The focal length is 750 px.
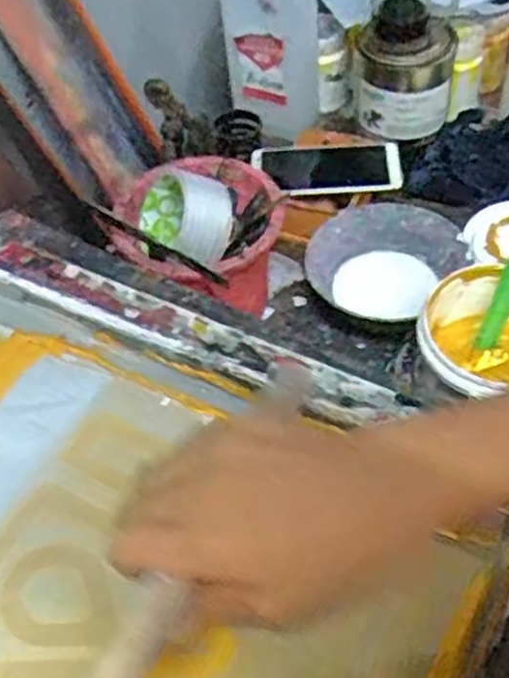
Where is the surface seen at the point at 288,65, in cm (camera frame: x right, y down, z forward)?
(4.0, -30.9, 88.2)

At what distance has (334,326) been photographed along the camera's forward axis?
759 millimetres

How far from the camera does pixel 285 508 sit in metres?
0.312

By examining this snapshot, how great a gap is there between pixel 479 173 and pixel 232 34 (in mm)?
326

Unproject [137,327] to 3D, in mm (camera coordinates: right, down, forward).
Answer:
(-79, -7, 521)

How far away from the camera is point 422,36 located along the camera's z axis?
0.811 m

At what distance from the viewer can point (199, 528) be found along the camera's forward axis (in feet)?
1.014

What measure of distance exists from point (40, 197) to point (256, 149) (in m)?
0.255

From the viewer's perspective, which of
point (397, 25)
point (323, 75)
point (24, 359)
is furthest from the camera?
point (323, 75)

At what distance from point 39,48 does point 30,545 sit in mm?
491

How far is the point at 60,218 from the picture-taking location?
28.99 inches

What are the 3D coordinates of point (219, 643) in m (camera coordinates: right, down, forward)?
(-0.019, 0.166, 0.402)

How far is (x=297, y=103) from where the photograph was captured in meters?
0.914

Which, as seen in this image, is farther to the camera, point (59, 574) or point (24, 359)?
point (24, 359)

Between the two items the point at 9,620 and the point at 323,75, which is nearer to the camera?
the point at 9,620

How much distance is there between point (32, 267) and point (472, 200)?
509 millimetres

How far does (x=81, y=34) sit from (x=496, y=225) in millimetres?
457

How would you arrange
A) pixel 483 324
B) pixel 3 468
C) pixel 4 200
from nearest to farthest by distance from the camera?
1. pixel 3 468
2. pixel 483 324
3. pixel 4 200

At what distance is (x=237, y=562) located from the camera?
1.016 ft

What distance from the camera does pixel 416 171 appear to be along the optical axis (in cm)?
85.0

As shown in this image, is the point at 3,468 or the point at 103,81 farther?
the point at 103,81

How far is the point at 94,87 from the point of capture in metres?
0.785

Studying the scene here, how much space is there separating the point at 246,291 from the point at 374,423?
355mm
